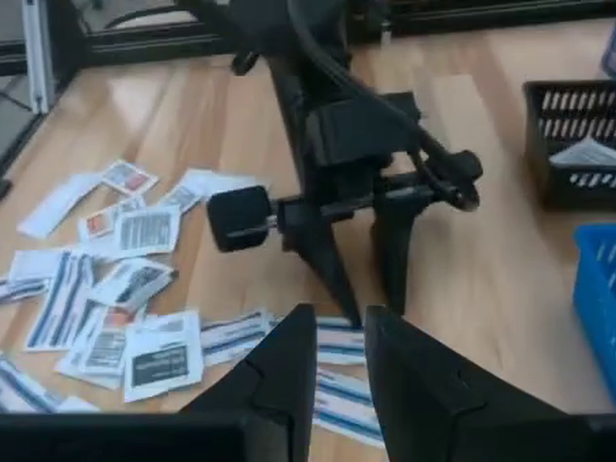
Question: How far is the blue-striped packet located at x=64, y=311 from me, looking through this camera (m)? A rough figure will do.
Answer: 0.33 m.

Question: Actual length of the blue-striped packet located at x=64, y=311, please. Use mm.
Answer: 79 mm.

